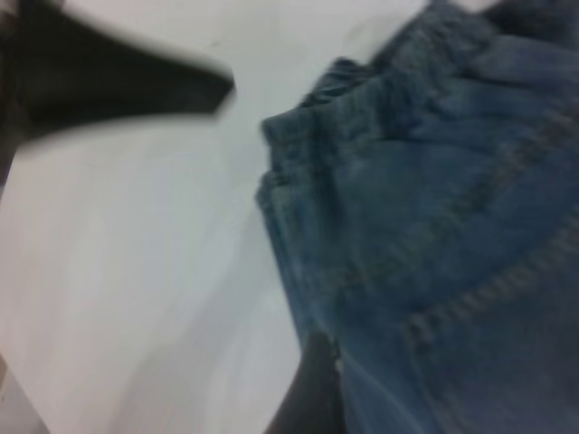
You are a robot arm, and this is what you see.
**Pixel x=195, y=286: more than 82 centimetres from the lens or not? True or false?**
false

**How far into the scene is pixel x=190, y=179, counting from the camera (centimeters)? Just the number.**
50.7

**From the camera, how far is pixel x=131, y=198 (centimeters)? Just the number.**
57.0

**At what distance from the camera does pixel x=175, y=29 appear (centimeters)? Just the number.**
57.9

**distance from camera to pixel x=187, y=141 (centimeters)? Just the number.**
52.4

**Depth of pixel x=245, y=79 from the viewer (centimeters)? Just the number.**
48.3

